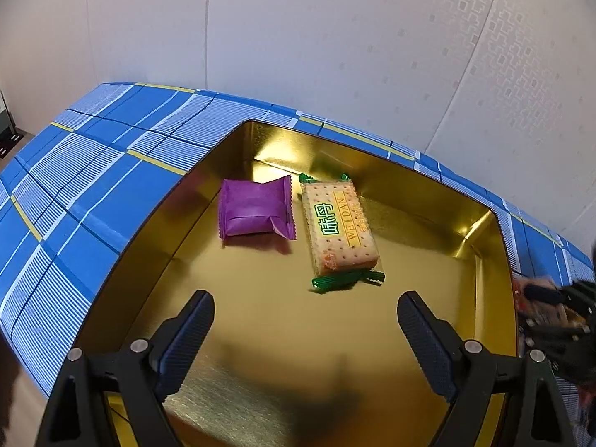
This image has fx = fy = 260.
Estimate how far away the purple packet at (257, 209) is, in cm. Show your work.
True span ≈ 6.0 cm
Opposite edges: (218, 212), (291, 207)
Span in the image = √((291 - 218)² + (212 - 207)²) = 73 px
Distance = focal length × true span / span in the image = 260 × 6.0 / 73 = 21.4 cm
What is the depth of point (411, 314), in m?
0.092
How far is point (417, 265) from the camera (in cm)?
22.0
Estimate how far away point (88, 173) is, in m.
0.225
